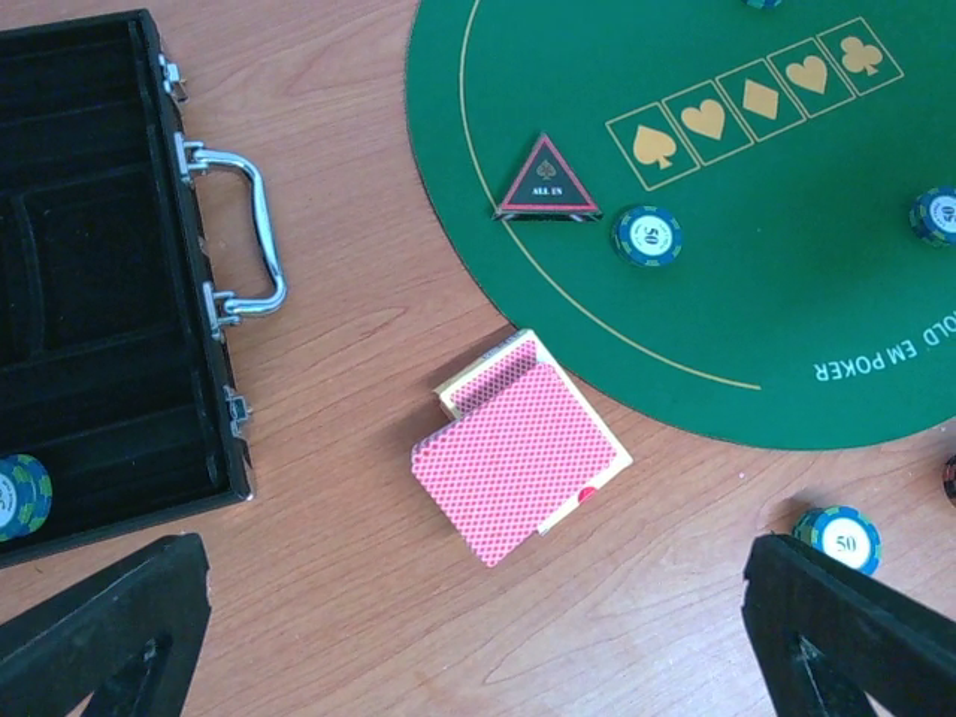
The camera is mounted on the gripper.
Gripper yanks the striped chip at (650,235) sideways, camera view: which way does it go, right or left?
Left
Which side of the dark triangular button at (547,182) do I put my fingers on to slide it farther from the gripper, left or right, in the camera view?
Left
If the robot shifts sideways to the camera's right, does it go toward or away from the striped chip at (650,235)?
Toward
